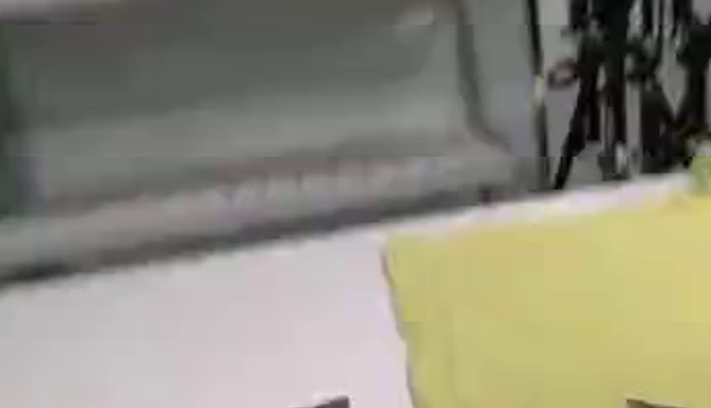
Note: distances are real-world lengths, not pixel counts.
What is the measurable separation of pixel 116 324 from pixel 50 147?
3.332ft

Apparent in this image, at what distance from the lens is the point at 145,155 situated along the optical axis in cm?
143.8

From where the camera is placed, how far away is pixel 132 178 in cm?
135.7

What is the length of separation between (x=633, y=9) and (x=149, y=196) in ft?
2.899

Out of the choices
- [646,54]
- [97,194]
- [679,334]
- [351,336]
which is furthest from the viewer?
[97,194]

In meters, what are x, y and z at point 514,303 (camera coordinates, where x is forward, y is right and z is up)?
(0.436, 0.105, -0.066)

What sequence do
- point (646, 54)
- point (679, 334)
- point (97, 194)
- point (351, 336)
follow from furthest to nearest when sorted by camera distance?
point (97, 194) → point (646, 54) → point (351, 336) → point (679, 334)

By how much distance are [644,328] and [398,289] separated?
18.0cm

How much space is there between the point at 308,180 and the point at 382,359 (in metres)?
0.762

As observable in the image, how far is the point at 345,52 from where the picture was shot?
1.419 meters

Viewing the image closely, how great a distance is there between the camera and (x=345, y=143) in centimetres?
139.1

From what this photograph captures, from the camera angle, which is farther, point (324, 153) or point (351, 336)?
point (324, 153)

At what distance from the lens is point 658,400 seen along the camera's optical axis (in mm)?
304

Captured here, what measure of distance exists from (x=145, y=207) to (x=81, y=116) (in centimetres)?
37.5

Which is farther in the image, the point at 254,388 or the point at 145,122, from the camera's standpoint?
the point at 145,122

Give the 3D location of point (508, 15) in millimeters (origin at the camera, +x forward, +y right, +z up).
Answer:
(1048, 238, 291)

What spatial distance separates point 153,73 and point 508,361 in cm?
119.2

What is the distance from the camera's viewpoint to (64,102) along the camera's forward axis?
55.55 inches

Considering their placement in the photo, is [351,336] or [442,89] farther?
[442,89]

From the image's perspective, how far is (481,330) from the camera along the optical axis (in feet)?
1.341

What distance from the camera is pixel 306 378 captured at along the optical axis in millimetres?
397

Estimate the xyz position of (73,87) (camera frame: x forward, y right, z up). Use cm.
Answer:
(140.6, -53.5, 22.1)

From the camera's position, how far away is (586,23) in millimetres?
1284
